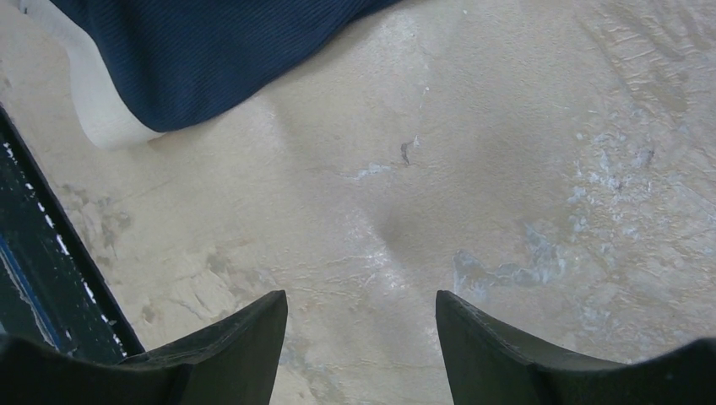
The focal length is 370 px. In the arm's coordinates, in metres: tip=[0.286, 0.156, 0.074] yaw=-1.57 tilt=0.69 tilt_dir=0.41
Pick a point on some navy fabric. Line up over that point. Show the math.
Navy fabric: at (192, 52)
Where the gripper would land: (396, 257)
Error right in the image: about -0.122 m
Error up in the image: about 0.120 m
Image right, in the arm's axes = (cos(yaw), sin(yaw)) = (cos(-1.57), sin(-1.57)) = (0.001, -1.000)
Image up, in the arm's axes = (-sin(yaw), cos(yaw)) = (1.000, 0.001)
Move = error right * image right + error up * image up = -0.122 * (0.001, -1.000) + 0.120 * (1.000, 0.001) = (0.120, 0.122) m
New position = tip + move = (0.286, 0.156) + (0.120, 0.122) = (0.406, 0.278) m
Distance to move = sqrt(0.120^2 + 0.122^2) = 0.171 m
Lined up before the move (within 0.02 m)? 0.171 >= 0.02, so no
